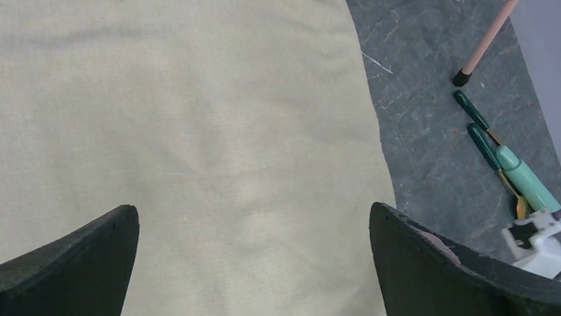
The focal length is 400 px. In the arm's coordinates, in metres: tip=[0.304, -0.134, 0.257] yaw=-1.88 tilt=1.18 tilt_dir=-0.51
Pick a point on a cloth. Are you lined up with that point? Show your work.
Cloth: at (104, 79)
Going straight down, the gripper lands at: (139, 245)
Offset right in the image ≈ -0.044 m
Offset up in the image ≈ 0.153 m
Image right, in the arm's axes = (cos(yaw), sin(yaw)) = (cos(-1.88), sin(-1.88)) = (-0.304, -0.953)
Image up, in the arm's axes = (-sin(yaw), cos(yaw)) = (0.953, -0.304)
Move = offset right × image right + offset up × image up = -0.044 × (-0.304, -0.953) + 0.153 × (0.953, -0.304) = (0.159, -0.005) m
Goal = tip + move = (0.304, -0.134) + (0.159, -0.005) = (0.463, -0.139) m
Length of the move = √(0.159² + (-0.005)²) = 0.159 m
Lined up (within 0.02 m)? 0.159 ≥ 0.02, so no
